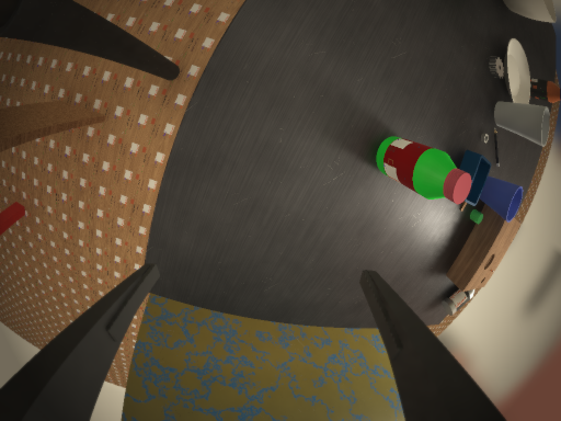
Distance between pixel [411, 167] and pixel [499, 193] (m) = 0.279 metres
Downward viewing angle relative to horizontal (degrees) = 62 degrees
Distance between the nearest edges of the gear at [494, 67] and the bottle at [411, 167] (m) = 0.270 metres
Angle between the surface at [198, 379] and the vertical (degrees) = 0 degrees
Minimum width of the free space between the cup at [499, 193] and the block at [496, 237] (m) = 0.014 metres
